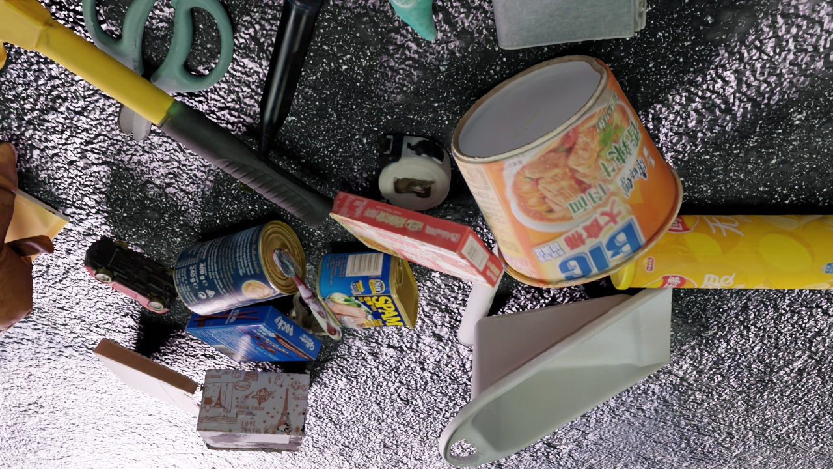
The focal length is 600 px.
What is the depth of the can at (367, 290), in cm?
62.7
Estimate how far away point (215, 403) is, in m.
0.726
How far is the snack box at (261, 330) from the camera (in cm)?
70.6
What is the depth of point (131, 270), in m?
0.633
